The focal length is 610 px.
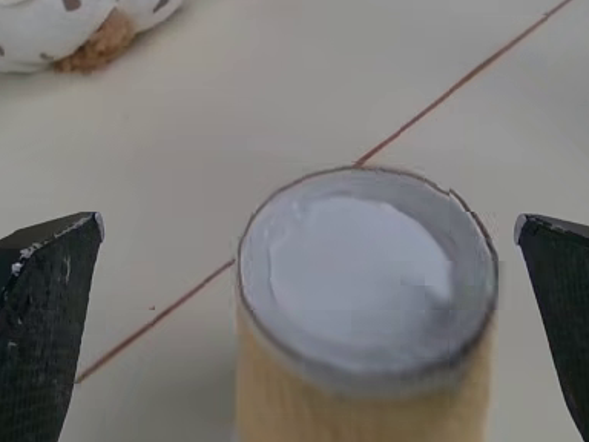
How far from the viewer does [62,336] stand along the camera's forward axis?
0.082 meters

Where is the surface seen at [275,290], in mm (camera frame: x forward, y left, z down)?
(108, 4, 12)

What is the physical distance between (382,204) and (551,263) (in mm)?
35

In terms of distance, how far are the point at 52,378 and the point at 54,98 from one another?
24.4cm

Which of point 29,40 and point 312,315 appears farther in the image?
point 29,40

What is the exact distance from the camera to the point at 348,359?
3.93 inches

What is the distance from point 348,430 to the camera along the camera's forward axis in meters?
0.107

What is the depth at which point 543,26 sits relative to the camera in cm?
32.3

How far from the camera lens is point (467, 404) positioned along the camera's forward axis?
0.391ft

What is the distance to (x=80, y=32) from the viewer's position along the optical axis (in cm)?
27.3

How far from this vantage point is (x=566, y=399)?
0.091m

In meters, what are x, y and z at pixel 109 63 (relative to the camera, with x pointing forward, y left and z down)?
(0.310, 0.097, -0.083)

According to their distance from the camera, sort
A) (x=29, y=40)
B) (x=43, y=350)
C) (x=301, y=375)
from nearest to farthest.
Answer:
1. (x=43, y=350)
2. (x=301, y=375)
3. (x=29, y=40)

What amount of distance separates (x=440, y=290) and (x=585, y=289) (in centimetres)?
2.6

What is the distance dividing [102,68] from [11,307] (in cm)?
26.6

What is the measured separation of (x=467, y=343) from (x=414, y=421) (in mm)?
17

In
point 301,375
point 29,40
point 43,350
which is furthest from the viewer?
point 29,40

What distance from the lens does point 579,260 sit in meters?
0.088

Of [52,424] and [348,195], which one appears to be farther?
[348,195]

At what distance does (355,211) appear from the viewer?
0.391 ft

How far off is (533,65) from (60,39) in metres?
0.228

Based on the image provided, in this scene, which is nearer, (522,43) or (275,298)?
(275,298)

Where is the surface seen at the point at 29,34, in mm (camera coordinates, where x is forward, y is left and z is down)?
(262, 120, -85)
